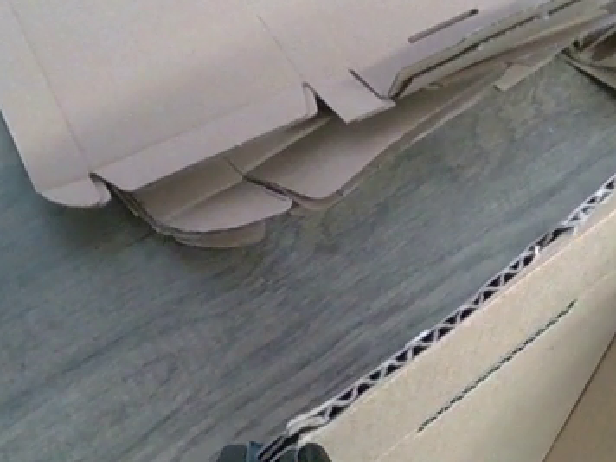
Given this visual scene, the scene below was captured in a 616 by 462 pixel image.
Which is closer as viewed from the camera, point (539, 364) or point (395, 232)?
point (539, 364)

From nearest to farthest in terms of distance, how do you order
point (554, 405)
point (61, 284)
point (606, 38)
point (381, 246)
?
1. point (554, 405)
2. point (61, 284)
3. point (381, 246)
4. point (606, 38)

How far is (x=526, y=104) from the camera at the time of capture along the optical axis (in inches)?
17.79

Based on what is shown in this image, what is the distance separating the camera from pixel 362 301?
14.58 inches

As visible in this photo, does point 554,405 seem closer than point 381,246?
Yes

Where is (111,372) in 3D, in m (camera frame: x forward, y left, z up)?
(0.334, 0.099, -0.071)

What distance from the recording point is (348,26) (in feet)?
1.355

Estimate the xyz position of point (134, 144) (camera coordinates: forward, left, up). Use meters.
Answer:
(0.367, 0.095, 0.047)

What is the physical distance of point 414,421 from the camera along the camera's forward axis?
12.2 centimetres

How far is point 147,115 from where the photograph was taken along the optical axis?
14.80 inches

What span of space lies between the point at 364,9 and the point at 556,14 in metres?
0.111

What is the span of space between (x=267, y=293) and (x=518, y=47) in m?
0.191

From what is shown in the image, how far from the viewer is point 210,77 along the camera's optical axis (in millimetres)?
391

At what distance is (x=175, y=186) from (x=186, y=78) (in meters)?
0.065

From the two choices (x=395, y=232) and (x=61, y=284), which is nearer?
(x=61, y=284)

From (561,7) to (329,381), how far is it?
239 millimetres

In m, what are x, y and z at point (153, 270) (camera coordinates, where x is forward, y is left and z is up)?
(0.362, 0.084, -0.021)

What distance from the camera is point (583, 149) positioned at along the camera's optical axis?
44.0cm

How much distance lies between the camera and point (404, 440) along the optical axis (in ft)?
0.411

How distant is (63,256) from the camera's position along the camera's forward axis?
0.359 m

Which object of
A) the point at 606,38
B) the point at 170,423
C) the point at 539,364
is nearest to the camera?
the point at 539,364

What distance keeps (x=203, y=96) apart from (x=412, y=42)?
0.424 ft

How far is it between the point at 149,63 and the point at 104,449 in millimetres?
216
